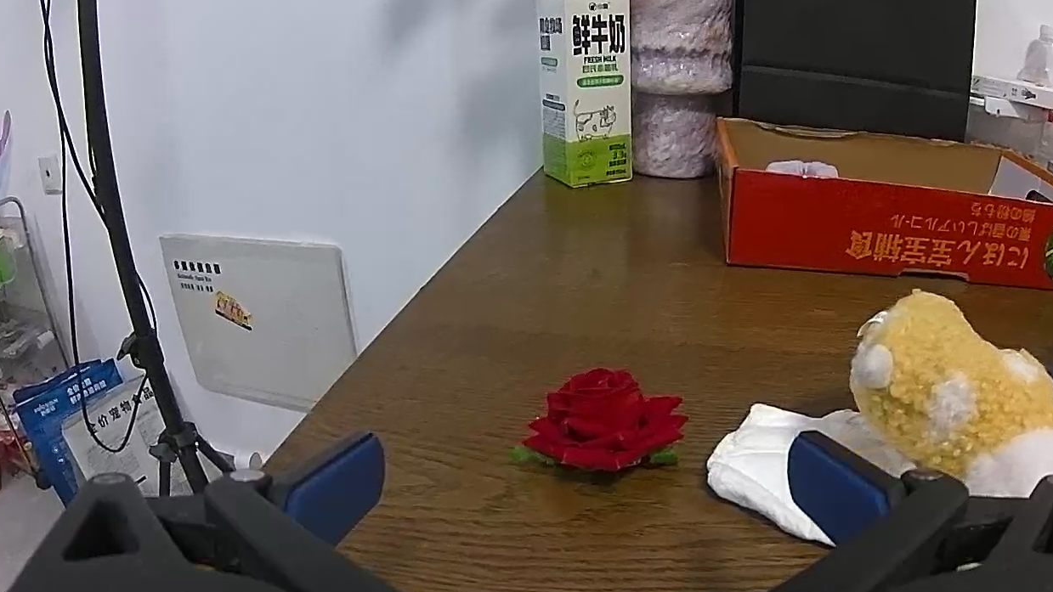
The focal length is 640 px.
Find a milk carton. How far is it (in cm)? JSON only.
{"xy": [582, 0], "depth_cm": 57.1}
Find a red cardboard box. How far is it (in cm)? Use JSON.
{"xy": [908, 207], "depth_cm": 40.7}
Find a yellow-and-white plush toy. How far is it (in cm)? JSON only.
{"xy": [974, 410], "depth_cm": 19.0}
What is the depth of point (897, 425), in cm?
20.2
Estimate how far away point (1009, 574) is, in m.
0.059
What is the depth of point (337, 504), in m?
0.113
